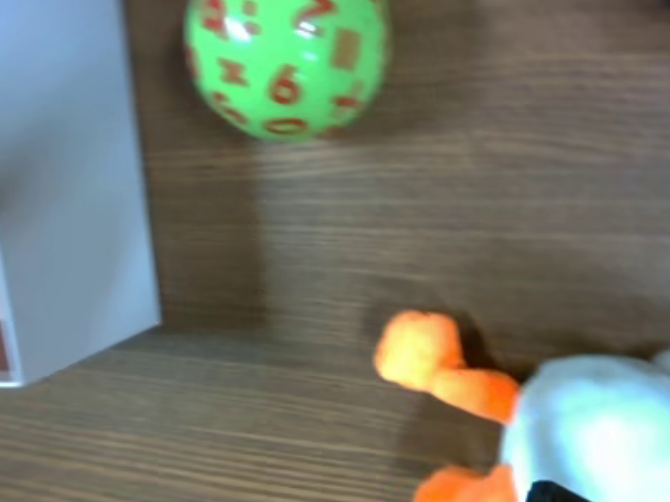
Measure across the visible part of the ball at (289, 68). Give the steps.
True size ≈ 6.3 cm
Endpoints: (189, 68), (385, 68)
Size in the image = 385 - 189 = 196 px
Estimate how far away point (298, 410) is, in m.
0.249
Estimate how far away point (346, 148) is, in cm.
21.7
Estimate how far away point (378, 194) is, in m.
0.217
